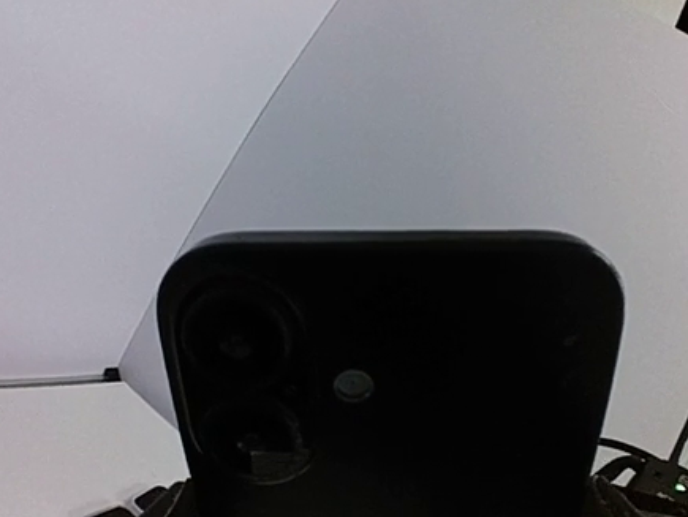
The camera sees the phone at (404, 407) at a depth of 3.2 inches.
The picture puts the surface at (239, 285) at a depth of 3.0 inches.
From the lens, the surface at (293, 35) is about 32.6 inches away.
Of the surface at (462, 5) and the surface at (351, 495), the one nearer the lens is the surface at (351, 495).
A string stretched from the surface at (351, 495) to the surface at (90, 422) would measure 27.5 inches.
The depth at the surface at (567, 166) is 28.5 inches.
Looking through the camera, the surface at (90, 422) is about 26.1 inches away.
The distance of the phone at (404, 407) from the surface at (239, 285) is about 1.2 inches.
